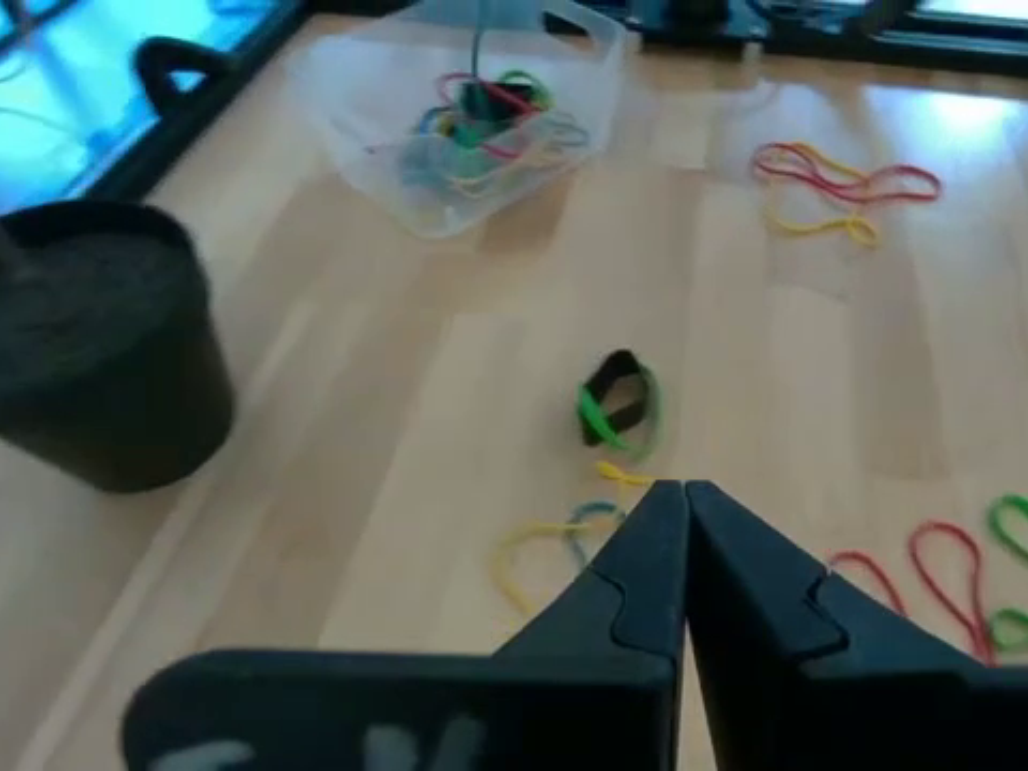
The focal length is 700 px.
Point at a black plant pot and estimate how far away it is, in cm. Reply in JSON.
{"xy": [65, 360], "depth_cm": 27.7}
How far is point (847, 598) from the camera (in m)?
0.068
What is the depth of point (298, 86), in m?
0.570
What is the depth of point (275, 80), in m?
0.576
